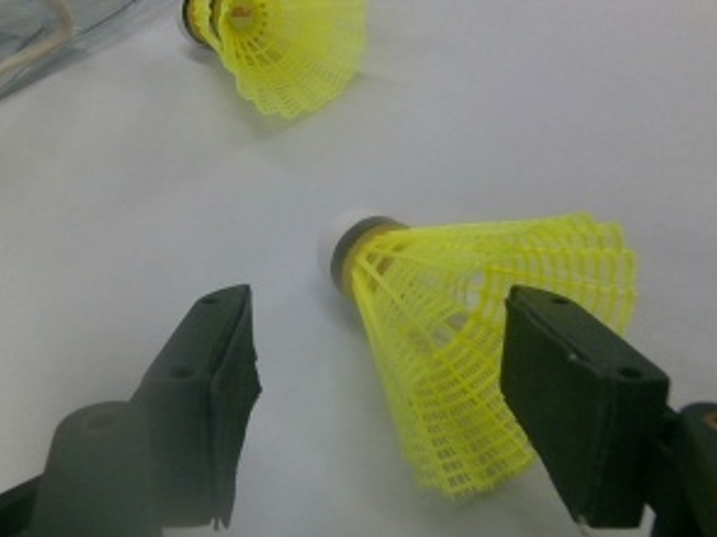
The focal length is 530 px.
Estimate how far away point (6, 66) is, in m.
0.289
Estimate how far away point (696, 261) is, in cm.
14.9
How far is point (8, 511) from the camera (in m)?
0.063
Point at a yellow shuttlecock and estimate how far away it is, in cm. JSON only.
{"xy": [428, 278], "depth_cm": 12.8}
